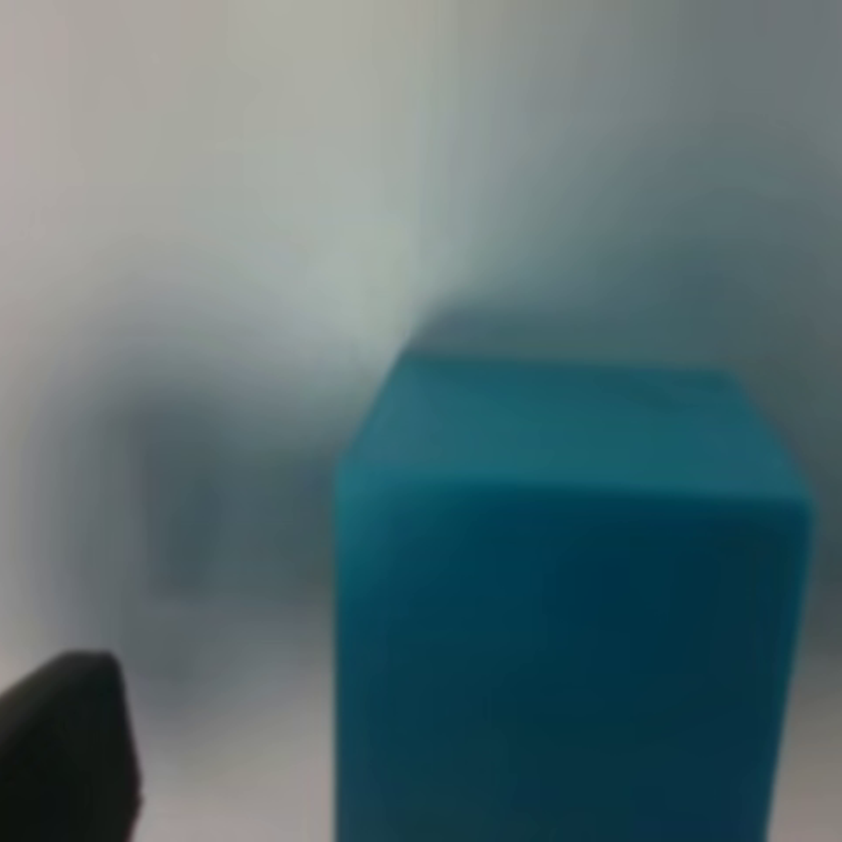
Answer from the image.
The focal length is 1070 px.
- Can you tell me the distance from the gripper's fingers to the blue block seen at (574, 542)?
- Around 3.2 cm.
